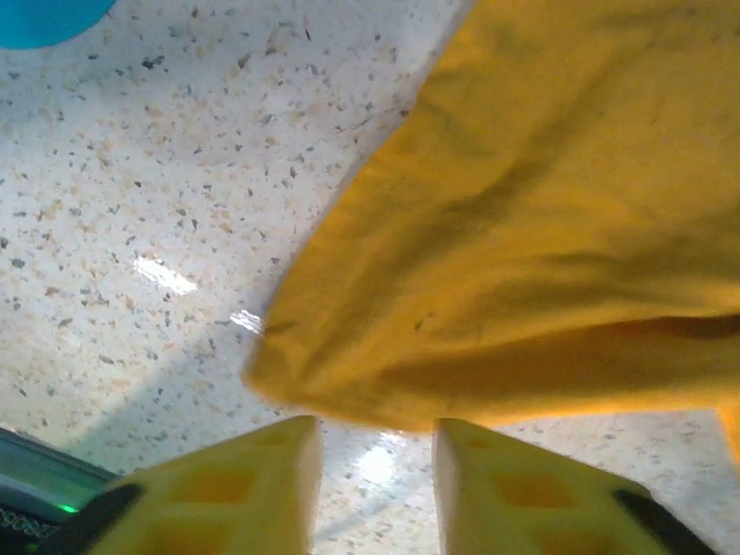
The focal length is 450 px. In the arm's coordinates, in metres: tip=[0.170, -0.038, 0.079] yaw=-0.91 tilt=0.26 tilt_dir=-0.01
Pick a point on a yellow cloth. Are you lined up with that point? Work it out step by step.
Yellow cloth: pixel (527, 259)
Where the gripper would land: (345, 322)
Offset right in the picture ≈ 0.066 m
Offset up in the picture ≈ 0.021 m
Picture right, in the arm's axes = (cos(yaw), sin(yaw)) = (cos(-0.91), sin(-0.91)) = (0.614, -0.790)
Picture up, in the arm's axes = (-sin(yaw), cos(yaw)) = (0.790, 0.614)
Move = offset right · picture right + offset up · picture up = 0.066 · (0.614, -0.790) + 0.021 · (0.790, 0.614) = (0.057, -0.039) m
New position = tip + move = (0.170, -0.038) + (0.057, -0.039) = (0.227, -0.077) m
Length of the move = √(0.057² + (-0.039)²) = 0.069 m
Lined up (within 0.02 m)? 0.069 ≥ 0.02, so no
